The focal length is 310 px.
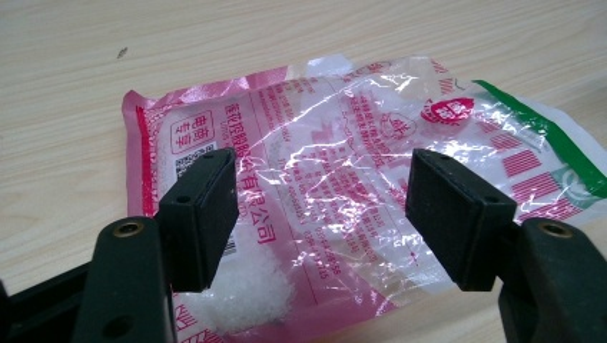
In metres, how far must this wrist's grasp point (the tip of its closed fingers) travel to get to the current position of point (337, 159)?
0.040

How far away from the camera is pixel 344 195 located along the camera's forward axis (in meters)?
0.142

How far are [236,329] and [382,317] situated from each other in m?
0.061

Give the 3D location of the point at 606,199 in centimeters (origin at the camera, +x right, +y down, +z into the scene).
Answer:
(13.0, 1.2, 13.3)

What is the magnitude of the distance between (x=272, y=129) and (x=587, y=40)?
0.290 m

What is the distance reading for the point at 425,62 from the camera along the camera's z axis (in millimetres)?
174

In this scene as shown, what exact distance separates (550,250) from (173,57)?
0.262 meters

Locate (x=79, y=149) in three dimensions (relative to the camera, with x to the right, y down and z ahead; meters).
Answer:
(-0.138, -0.014, 0.190)

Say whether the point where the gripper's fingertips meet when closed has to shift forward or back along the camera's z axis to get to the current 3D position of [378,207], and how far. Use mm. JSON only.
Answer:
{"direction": "forward", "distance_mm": 28}

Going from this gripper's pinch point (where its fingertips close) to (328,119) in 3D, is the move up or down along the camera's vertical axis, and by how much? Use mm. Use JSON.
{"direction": "up", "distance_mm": 28}

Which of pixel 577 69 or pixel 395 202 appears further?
pixel 577 69

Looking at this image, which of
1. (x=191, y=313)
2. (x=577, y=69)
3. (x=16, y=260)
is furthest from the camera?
(x=577, y=69)

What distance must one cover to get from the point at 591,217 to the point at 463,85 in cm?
9.0

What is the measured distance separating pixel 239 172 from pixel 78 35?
239 millimetres

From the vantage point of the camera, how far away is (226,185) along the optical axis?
3.56 inches

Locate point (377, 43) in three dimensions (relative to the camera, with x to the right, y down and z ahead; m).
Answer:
(0.061, -0.107, 0.258)

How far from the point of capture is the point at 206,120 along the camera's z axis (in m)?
0.166

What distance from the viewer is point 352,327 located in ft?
0.430

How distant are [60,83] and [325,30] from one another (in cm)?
21.1

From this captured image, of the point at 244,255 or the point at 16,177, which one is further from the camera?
the point at 16,177

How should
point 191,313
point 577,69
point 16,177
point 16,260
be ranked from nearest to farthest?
point 191,313, point 16,260, point 16,177, point 577,69

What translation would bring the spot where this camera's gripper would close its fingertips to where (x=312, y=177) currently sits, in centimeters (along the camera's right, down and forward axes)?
(-0.6, 0.1, 3.5)

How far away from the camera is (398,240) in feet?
0.431

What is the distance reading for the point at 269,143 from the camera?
5.97 inches

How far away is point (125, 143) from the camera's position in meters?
0.192

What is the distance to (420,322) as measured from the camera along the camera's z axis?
132mm
